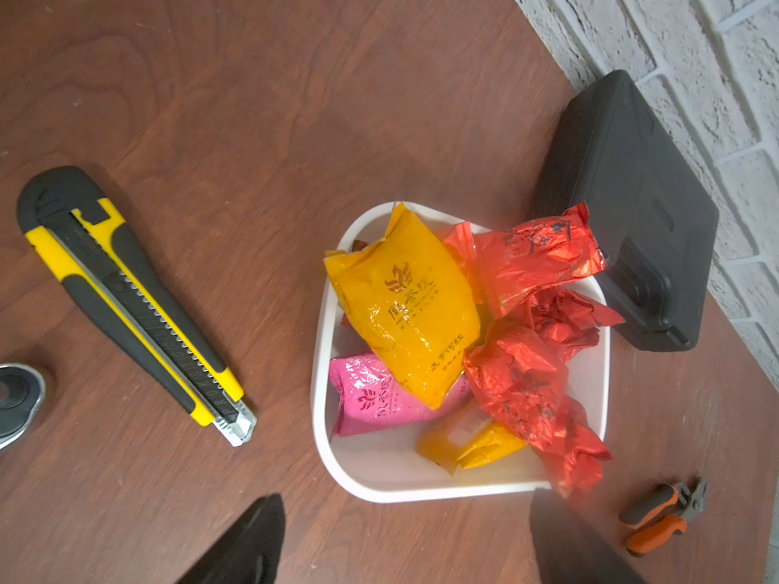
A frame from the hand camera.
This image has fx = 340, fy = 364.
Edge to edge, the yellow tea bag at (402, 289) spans 7 centimetres.
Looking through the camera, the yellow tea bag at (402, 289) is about 18 centimetres away.
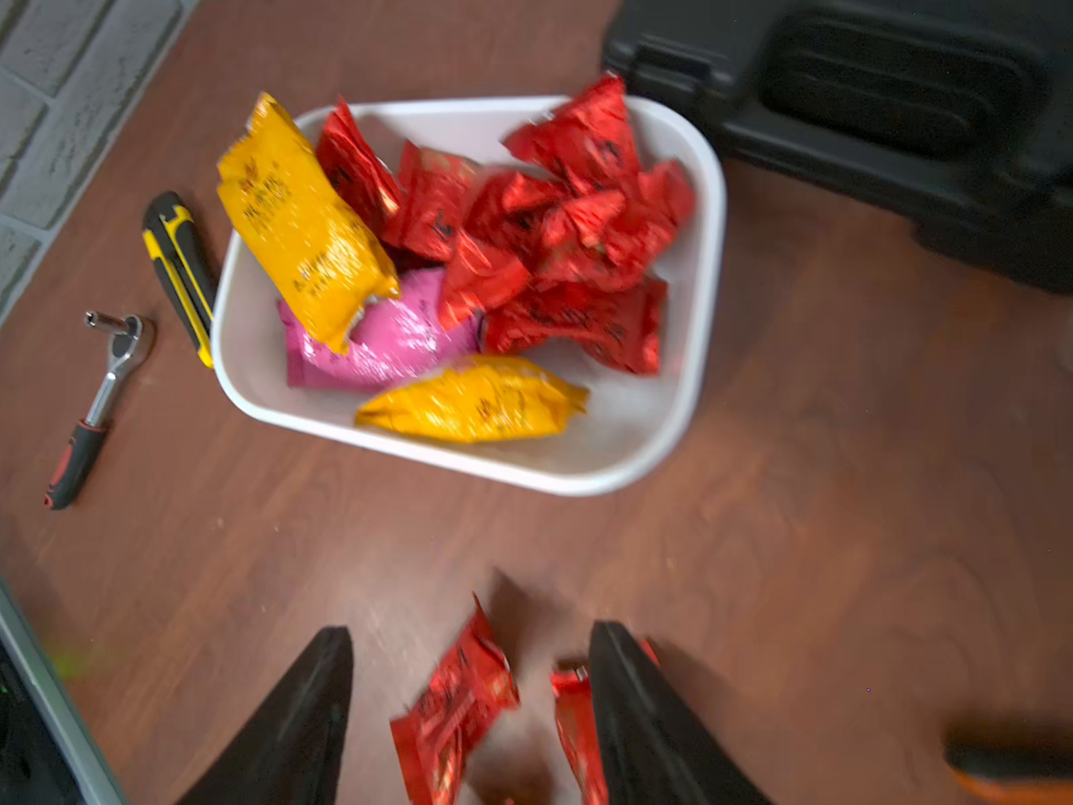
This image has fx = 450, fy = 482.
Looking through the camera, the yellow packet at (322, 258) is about 22 centimetres away.
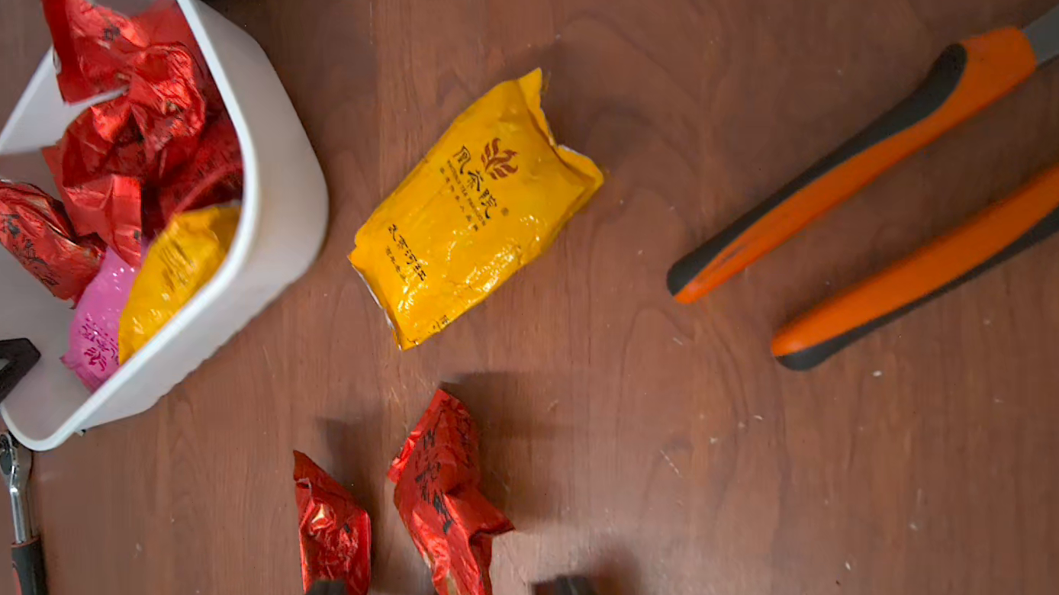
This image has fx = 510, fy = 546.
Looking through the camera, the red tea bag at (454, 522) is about 19 centimetres away.
